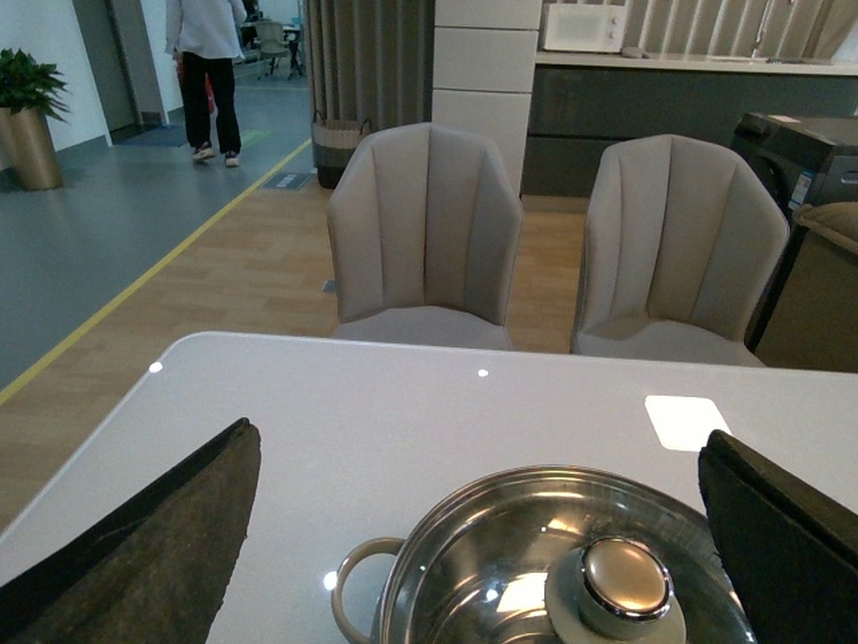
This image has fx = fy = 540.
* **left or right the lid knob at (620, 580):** Right.
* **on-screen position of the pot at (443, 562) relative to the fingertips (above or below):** Below.
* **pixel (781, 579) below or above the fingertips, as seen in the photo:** Below.
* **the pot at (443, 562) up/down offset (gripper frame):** 24.2 cm down.
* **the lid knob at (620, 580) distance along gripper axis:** 9.1 cm.
